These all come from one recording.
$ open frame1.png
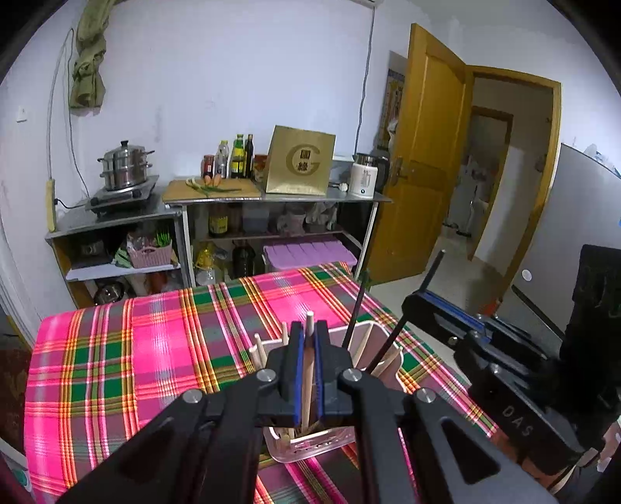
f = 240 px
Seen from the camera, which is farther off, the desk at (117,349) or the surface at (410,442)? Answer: desk at (117,349)
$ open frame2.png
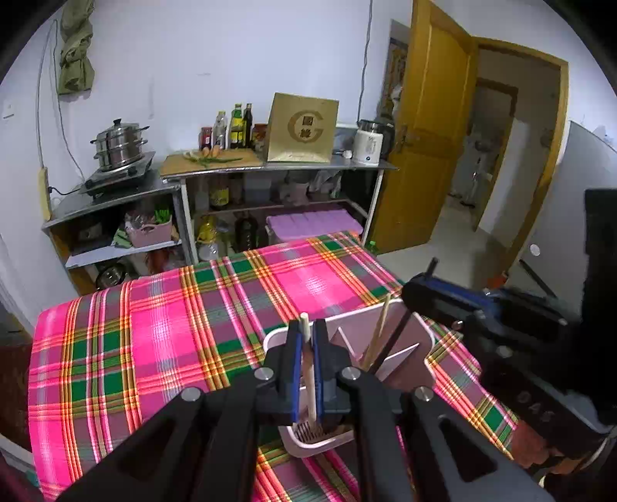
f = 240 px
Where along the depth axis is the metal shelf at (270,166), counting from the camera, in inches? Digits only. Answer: 36.6
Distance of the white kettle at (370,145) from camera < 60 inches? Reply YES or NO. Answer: YES
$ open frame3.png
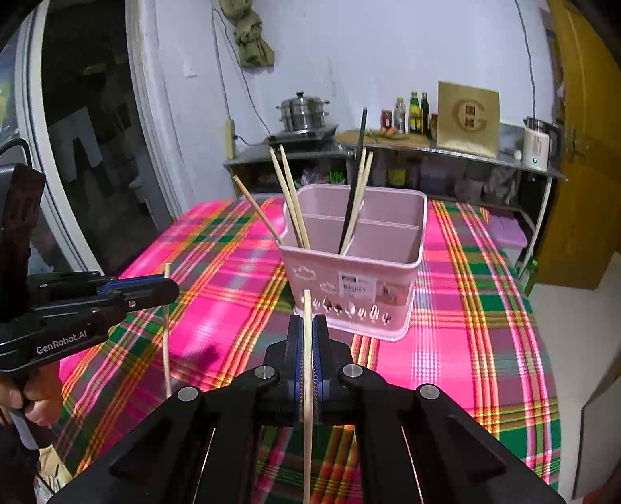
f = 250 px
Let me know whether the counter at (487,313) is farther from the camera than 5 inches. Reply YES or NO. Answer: YES
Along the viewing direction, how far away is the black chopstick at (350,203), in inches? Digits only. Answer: 9.5
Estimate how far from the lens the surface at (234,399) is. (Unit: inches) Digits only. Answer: 2.5
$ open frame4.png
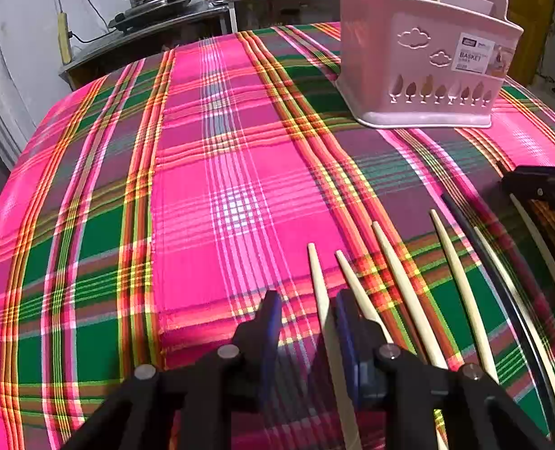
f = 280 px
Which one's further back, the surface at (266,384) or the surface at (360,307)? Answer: surface at (360,307)
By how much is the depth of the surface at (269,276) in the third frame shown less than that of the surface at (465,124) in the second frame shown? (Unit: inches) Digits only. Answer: 36.2
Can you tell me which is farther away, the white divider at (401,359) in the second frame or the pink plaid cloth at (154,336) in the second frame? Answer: pink plaid cloth
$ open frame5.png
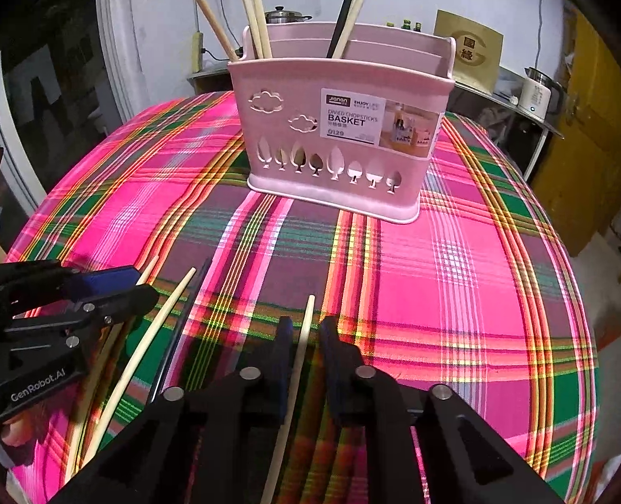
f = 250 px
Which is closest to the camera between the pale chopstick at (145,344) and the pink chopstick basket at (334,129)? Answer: pale chopstick
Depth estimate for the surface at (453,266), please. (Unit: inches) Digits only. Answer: 5.9
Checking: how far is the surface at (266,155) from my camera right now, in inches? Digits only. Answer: 7.1
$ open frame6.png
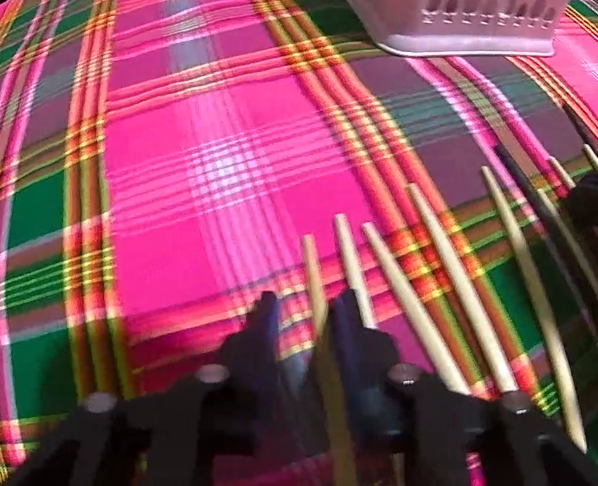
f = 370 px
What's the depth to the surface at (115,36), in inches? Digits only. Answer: 8.4
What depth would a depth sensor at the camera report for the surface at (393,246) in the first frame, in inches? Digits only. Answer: 64.9
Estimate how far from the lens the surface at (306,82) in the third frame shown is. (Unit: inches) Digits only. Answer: 51.8
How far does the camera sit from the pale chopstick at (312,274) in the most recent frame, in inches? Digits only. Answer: 5.3
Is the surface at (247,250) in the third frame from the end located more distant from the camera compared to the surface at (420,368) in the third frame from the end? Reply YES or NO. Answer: YES
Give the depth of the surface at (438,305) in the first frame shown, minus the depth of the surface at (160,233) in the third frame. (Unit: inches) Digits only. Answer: -76.4
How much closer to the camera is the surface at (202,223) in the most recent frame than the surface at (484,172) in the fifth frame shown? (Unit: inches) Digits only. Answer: 3.7
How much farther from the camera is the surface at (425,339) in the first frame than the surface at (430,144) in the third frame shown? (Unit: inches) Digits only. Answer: 16.5
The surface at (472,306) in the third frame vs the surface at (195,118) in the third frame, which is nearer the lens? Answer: surface at (472,306) in the third frame
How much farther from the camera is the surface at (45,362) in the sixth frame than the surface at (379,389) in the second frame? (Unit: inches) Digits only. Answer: 2.0
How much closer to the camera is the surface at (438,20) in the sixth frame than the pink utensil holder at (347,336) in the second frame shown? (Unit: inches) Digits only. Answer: 2.0
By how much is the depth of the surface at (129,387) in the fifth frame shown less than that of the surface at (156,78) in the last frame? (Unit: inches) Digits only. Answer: 3.5
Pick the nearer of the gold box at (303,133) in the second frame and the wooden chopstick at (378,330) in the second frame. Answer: wooden chopstick
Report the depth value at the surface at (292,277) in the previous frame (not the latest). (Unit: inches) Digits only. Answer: 5.8
